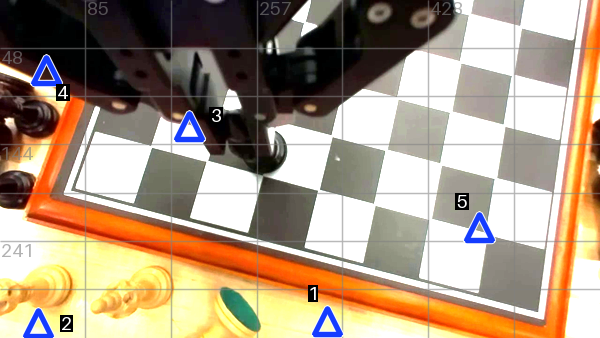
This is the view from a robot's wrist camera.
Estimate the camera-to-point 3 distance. ~9.5 inches.
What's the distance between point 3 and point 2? ~6.7 inches.
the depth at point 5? ~9.4 inches.
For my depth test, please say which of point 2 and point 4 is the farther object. Point 2.
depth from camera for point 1 ~9.5 inches.
